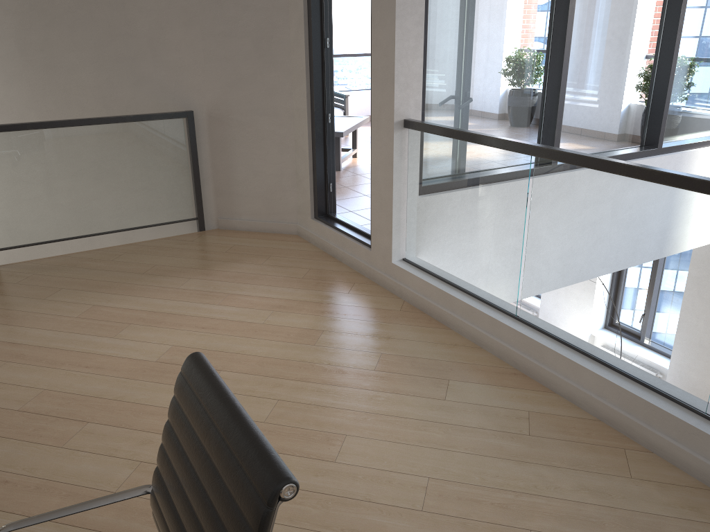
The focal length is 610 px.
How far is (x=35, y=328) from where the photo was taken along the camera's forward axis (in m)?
3.56

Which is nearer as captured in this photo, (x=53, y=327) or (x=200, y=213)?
(x=53, y=327)

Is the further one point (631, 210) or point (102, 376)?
point (102, 376)

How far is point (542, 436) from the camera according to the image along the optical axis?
8.49ft

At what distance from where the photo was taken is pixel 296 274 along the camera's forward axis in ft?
14.1

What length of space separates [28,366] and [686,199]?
3.13m

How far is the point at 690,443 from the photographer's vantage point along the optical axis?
7.69 feet

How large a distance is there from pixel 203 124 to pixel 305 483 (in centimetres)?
348

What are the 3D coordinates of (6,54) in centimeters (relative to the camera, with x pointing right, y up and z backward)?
(-296, 180, -522)

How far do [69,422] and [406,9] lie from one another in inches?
108

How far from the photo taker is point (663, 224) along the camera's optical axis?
237 centimetres

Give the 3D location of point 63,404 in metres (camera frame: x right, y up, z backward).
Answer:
(-1.34, -0.64, -2.83)

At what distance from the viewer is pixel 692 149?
17.5 feet

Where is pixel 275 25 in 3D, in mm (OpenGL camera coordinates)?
(-591, 1793, -4575)

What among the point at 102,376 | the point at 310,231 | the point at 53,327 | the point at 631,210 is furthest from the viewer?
the point at 310,231

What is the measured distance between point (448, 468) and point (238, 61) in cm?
356

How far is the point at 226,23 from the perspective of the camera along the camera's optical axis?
4.66m

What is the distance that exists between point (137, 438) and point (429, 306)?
1793 millimetres

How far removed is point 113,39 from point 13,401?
323 cm

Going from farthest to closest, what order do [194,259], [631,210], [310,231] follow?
1. [310,231]
2. [194,259]
3. [631,210]

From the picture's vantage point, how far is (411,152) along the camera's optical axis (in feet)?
12.1

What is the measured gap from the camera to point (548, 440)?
256 cm

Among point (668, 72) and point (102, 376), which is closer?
point (102, 376)
